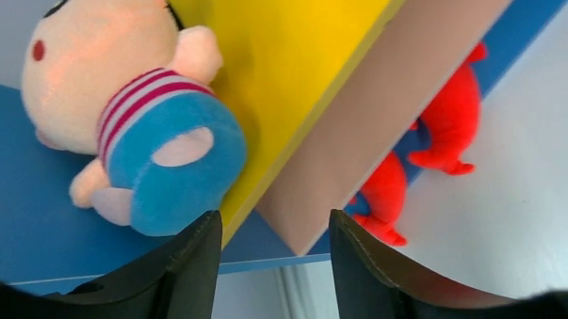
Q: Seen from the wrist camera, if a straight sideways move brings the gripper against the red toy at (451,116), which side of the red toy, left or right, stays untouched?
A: right
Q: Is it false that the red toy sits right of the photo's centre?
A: no
